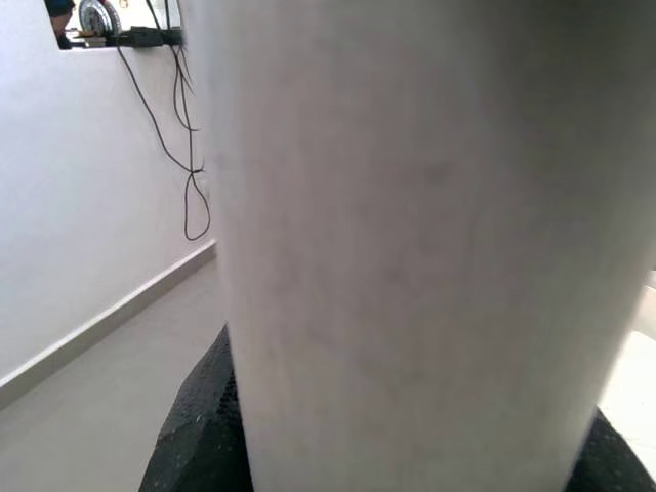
How far back from the lens is the leg at pixel (420, 257)? Use a full sentence. Measured from the camera, the leg at pixel (420, 257) is 47 mm away.
Which is closer to the camera if you compare the spot at pixel (404, 76) and the spot at pixel (258, 468)? Use a full sentence. Between the spot at pixel (404, 76) and the spot at pixel (258, 468), the lens is nearest to the spot at pixel (404, 76).
What's the spatial distance between the leg at pixel (420, 257) and the spot at pixel (356, 416)? Use a full sentence. The segment joining the leg at pixel (420, 257) and the spot at pixel (356, 416) has a length of 27 mm.
Compute the norm of the vector from the spot at pixel (162, 433) to the spot at pixel (258, 468). Use a full sentence. The distance from the spot at pixel (162, 433) to the spot at pixel (258, 468) is 16 mm.
